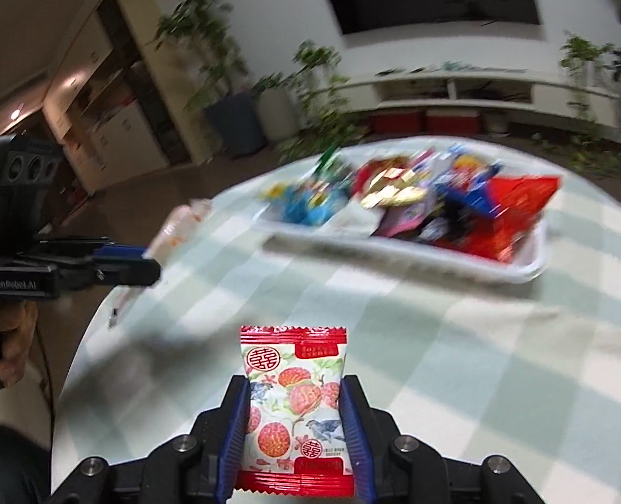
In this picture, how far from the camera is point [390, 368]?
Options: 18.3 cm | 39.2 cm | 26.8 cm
18.3 cm
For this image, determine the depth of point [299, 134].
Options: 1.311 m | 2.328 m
2.328 m
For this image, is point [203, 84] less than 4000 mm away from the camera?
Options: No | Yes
Yes
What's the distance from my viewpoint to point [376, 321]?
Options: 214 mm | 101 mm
214 mm
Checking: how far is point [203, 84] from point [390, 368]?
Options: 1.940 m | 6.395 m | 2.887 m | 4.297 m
2.887 m
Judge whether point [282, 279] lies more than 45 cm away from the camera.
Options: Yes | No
No
